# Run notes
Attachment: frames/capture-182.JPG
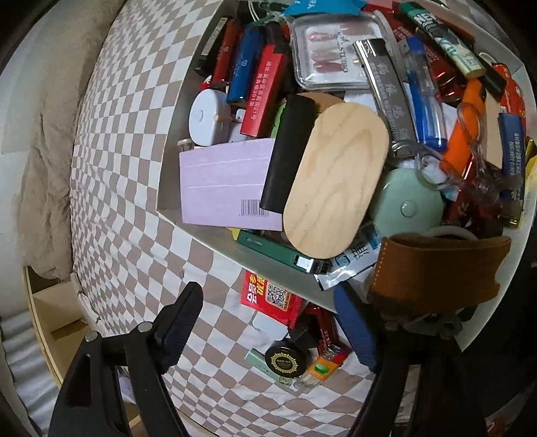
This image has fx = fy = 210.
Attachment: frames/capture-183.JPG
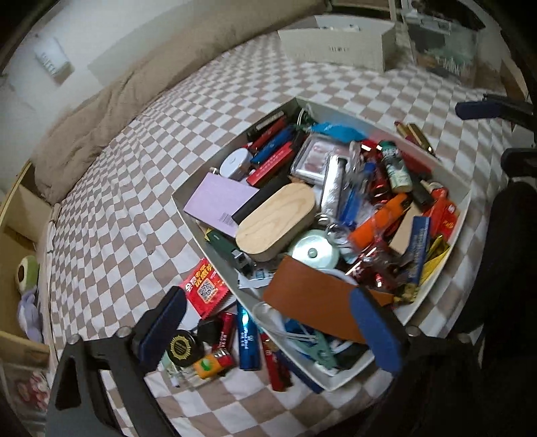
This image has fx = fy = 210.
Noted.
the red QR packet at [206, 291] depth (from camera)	239 mm
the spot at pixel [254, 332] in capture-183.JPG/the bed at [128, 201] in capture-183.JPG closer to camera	the spot at pixel [254, 332] in capture-183.JPG
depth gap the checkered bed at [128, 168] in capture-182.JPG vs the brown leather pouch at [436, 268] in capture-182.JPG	210 mm
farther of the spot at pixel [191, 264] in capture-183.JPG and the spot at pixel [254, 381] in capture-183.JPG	the spot at pixel [191, 264] in capture-183.JPG
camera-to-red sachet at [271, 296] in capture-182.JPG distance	192 mm
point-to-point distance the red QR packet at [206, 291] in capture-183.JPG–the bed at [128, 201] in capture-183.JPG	335 mm
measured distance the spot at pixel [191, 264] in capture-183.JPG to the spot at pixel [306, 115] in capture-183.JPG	289 mm
